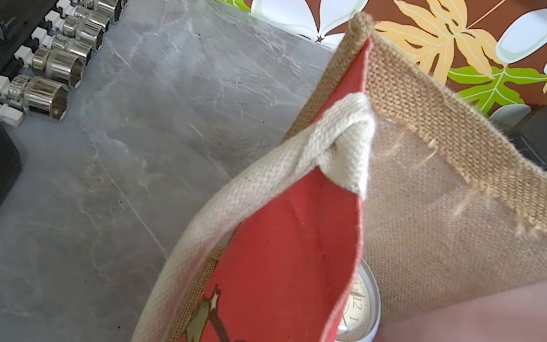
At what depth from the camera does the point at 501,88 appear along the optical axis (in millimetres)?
664

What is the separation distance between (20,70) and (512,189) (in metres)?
0.38

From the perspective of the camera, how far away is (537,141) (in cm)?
56.9

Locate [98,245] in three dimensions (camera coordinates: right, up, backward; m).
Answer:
(-0.132, -0.054, -0.306)

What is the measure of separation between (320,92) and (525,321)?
0.572ft

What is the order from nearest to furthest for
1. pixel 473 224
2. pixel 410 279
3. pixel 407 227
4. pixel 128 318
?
pixel 473 224 < pixel 407 227 < pixel 410 279 < pixel 128 318

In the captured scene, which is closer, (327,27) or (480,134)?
(480,134)

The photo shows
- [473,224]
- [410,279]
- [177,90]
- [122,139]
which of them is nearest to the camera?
[473,224]

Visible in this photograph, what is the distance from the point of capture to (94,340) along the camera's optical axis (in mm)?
274

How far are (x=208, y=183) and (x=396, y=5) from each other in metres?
0.39

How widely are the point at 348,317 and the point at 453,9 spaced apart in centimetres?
49.5

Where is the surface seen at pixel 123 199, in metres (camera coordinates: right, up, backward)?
(-0.122, -0.023, -0.332)

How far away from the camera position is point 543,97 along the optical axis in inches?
26.70

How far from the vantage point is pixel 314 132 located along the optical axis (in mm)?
118

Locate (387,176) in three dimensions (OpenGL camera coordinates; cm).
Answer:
(6.1, -0.3, -19.6)

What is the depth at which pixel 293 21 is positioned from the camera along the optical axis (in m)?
0.58

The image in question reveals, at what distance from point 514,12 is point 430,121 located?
1.760 feet

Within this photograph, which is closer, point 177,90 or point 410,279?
point 410,279

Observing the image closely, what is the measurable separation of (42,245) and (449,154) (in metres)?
0.28

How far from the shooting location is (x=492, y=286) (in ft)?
0.71

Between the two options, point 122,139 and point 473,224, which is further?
point 122,139

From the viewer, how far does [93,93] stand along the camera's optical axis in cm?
37.3

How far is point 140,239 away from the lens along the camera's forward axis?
0.32 metres
